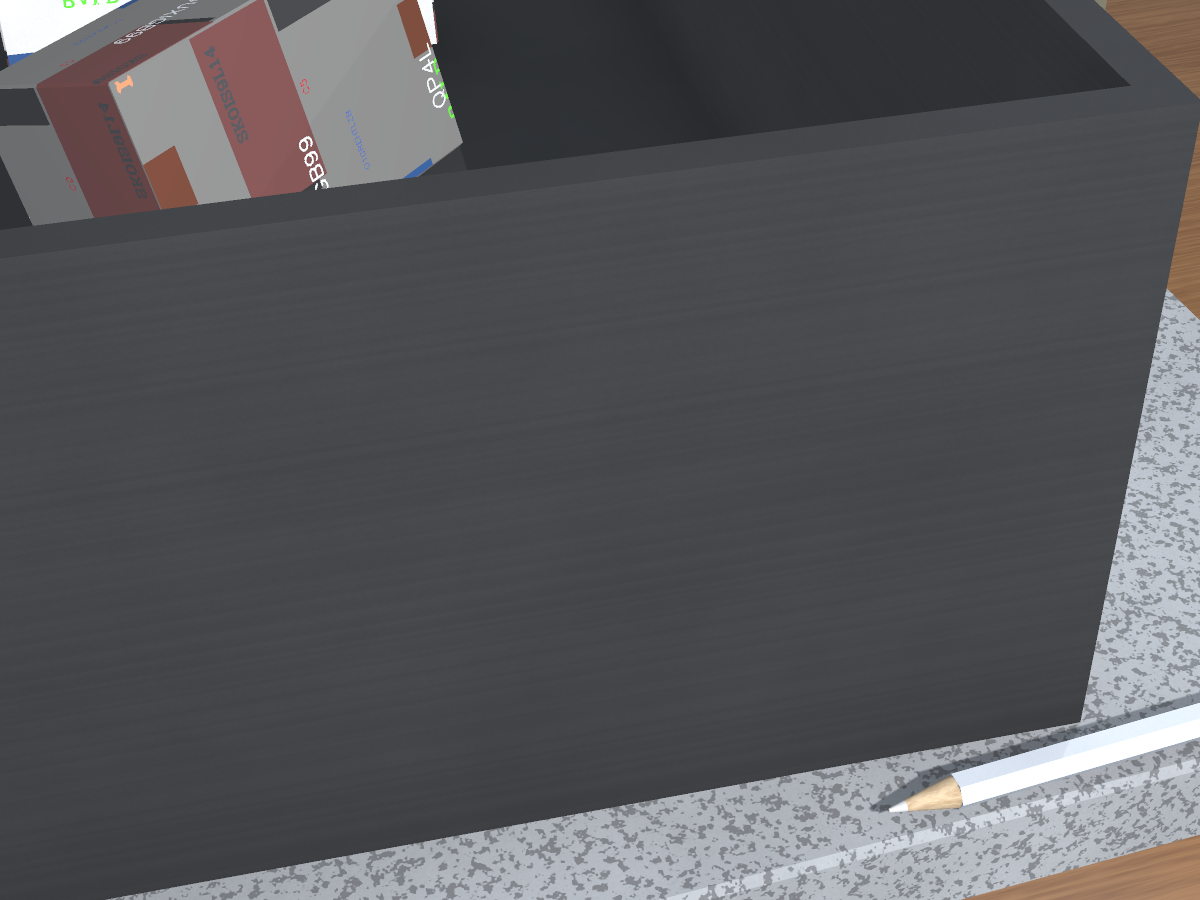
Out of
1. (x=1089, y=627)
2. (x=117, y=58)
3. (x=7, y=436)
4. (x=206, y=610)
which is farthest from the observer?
(x=117, y=58)

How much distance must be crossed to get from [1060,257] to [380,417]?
0.138 meters

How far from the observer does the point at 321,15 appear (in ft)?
1.730

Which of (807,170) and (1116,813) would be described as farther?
(1116,813)

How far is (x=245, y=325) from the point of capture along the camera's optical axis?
31.8cm

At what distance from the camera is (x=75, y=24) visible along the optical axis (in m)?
0.686

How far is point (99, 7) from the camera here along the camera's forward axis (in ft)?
2.249

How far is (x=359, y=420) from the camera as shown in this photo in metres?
0.336

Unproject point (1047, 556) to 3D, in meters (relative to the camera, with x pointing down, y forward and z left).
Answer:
(0.024, 0.398, -0.102)

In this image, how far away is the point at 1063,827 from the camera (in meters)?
0.423

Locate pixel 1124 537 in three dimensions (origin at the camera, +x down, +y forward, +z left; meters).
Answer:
(0.025, 0.491, -0.147)

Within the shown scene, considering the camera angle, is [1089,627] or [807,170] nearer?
[807,170]

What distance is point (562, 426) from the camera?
1.139ft

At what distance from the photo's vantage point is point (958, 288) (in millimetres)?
347

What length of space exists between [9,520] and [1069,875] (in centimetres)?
116.1

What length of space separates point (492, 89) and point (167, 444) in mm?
416

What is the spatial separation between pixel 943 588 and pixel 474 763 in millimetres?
114

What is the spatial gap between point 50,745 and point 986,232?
0.724ft

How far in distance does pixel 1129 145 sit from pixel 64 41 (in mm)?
328

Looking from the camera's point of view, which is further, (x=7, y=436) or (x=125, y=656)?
(x=125, y=656)

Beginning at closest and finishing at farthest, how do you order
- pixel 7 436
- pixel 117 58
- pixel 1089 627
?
pixel 7 436 < pixel 1089 627 < pixel 117 58

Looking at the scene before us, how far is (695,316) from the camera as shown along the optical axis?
13.30 inches

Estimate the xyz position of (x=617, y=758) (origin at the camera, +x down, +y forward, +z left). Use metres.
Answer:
(0.072, 0.409, -0.004)
